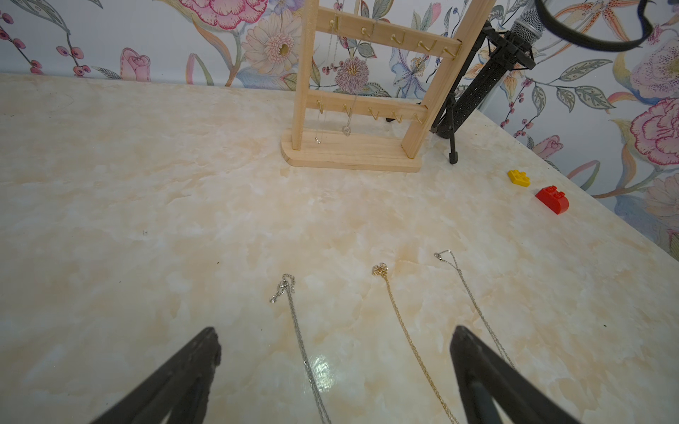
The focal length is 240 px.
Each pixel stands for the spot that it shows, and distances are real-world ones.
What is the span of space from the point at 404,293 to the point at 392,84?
56.6 cm

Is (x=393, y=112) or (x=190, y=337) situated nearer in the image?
(x=190, y=337)

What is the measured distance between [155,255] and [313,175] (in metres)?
0.21

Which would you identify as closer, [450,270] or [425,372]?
[425,372]

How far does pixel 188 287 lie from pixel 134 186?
0.15 m

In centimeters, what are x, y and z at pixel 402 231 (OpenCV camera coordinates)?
(9.0, 3.2, 32.7)

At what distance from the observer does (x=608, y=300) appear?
1.061 ft

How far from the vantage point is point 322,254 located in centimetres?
27.5

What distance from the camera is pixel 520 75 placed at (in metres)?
0.69

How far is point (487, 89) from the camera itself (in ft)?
1.54

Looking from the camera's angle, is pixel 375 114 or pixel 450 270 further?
pixel 375 114

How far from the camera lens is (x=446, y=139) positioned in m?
0.54

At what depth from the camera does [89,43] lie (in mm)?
407

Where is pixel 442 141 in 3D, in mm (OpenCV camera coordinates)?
(239, -136, 533)

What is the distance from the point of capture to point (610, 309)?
314mm

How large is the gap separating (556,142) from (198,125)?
0.84 metres

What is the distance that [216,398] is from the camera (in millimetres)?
175
